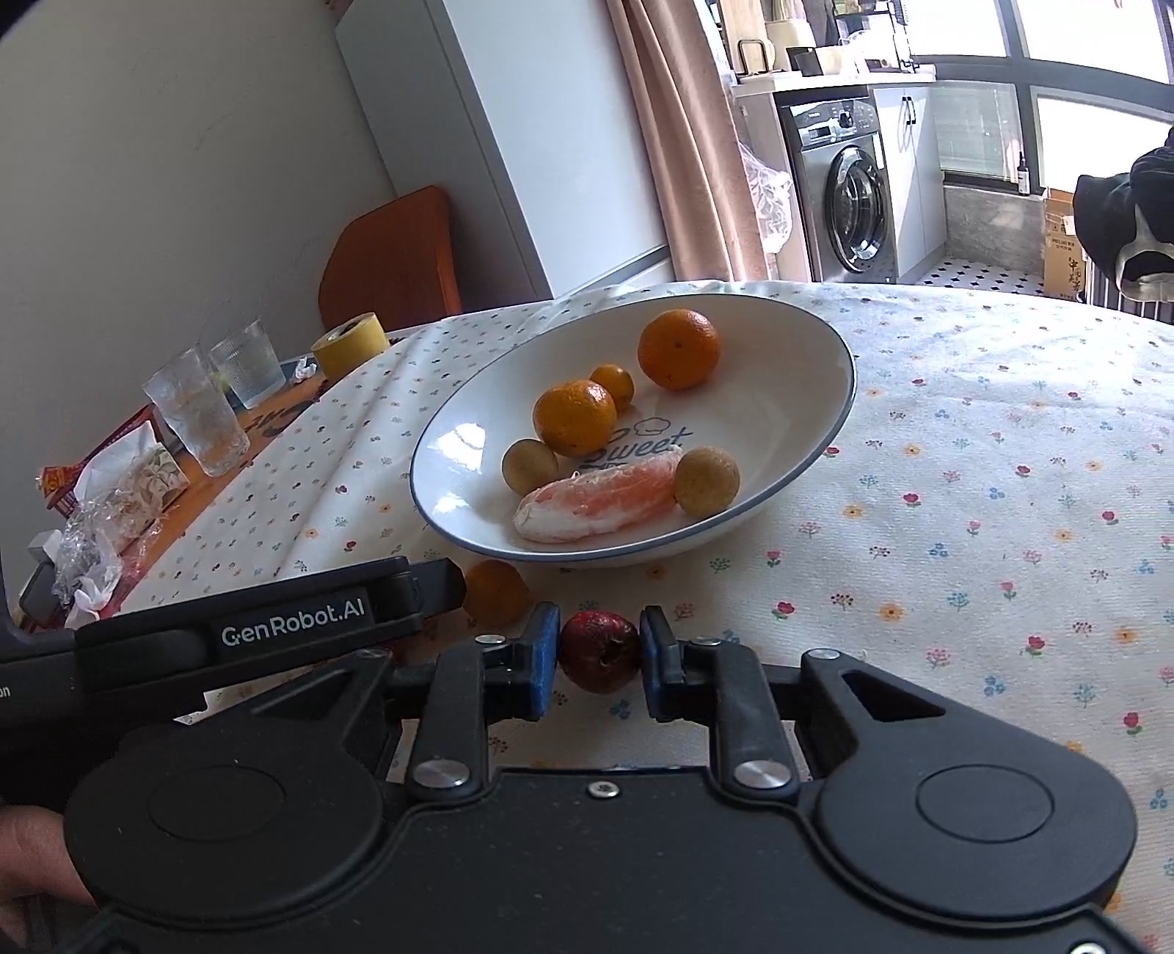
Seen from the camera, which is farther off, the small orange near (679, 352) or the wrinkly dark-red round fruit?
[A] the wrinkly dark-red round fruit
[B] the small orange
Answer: [B]
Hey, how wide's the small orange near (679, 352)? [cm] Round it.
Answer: 4 cm
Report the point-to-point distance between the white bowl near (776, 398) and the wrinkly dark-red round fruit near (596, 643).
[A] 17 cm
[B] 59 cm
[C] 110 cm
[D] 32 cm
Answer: [A]
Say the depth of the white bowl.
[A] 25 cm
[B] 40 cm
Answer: [A]
